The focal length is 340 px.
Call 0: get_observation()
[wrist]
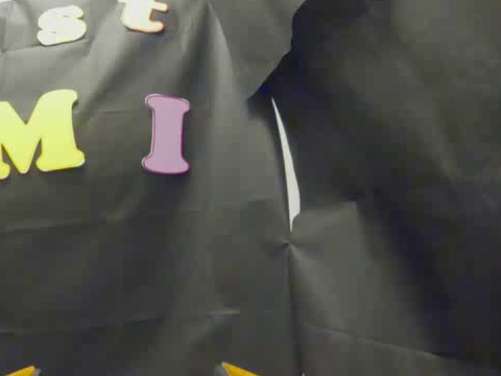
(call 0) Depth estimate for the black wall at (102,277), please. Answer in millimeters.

Estimated at 975 millimeters.

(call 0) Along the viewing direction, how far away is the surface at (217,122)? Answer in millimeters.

It's 1154 millimeters away.

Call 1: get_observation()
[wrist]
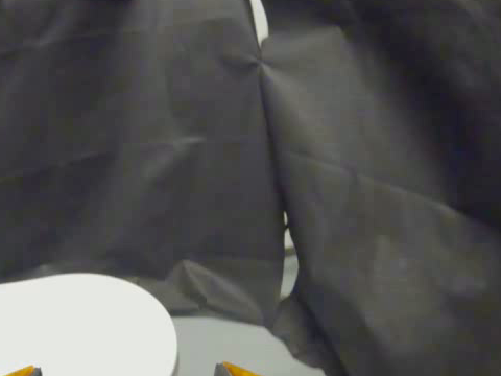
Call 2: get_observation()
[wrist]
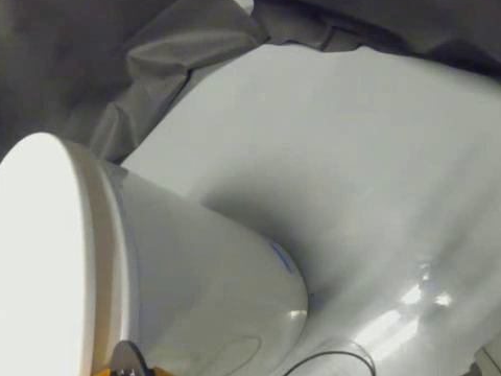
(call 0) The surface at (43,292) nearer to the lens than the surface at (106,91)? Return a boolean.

True

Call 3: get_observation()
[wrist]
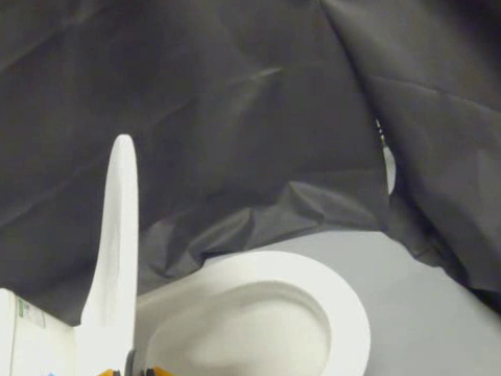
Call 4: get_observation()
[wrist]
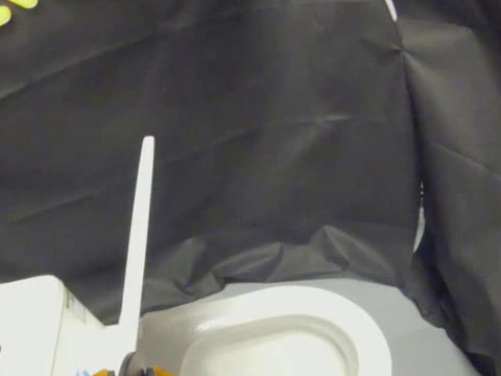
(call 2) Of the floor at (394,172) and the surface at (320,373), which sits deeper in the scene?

The floor at (394,172) is the more distant one.

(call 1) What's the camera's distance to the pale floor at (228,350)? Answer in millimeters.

The pale floor at (228,350) sits about 817 millimeters away.

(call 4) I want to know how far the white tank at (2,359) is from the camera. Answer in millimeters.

The depth is 302 millimeters.

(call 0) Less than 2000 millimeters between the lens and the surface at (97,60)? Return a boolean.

True

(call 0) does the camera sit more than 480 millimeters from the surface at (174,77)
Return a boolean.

True

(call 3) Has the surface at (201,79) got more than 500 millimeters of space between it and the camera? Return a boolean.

True

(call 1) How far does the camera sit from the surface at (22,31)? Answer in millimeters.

Looks like 657 millimeters.

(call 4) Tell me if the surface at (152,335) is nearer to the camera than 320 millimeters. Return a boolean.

False

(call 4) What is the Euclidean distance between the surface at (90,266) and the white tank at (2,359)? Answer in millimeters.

778 millimeters or so.

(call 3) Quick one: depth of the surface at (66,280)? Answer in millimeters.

Around 1021 millimeters.

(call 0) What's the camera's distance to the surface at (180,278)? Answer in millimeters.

Depth: 1068 millimeters.

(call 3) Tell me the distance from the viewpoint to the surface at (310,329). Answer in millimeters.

About 537 millimeters from the camera.

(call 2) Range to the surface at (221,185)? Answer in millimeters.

Estimated at 685 millimeters.

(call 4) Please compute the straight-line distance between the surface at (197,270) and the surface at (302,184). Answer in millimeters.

557 millimeters or so.

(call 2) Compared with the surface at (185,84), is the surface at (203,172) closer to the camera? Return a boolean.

True

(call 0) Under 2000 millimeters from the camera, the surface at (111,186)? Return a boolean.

True

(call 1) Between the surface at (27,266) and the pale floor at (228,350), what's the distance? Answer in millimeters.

Estimated: 713 millimeters.

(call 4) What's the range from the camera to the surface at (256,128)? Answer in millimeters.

994 millimeters or so.

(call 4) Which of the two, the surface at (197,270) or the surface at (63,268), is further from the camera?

The farther one is the surface at (197,270).

